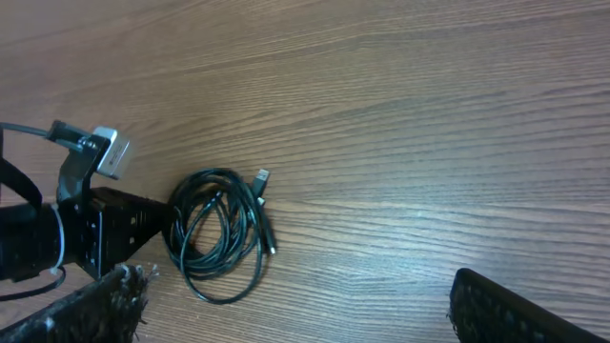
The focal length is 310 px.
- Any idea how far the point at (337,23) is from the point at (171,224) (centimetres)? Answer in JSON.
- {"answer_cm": 34.0}
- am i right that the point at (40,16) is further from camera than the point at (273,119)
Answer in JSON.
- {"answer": true}
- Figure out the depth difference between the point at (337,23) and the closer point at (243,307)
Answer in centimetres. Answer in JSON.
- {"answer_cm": 9.8}
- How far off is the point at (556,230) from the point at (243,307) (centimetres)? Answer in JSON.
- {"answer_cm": 29.8}
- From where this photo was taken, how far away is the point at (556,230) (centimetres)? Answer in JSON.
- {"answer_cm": 25.7}
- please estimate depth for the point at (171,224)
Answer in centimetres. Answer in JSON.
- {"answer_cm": 36.9}
